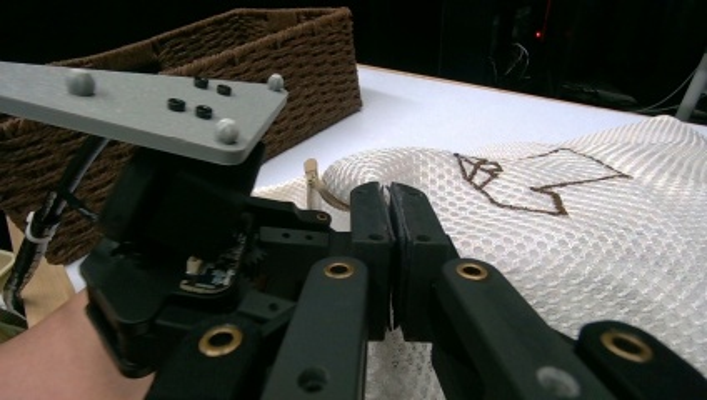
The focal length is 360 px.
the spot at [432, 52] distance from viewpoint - 142.9 cm
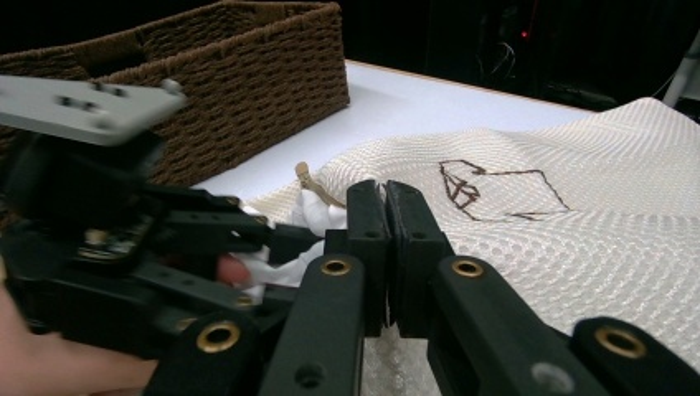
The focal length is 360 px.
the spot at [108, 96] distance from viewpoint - 13.6 cm
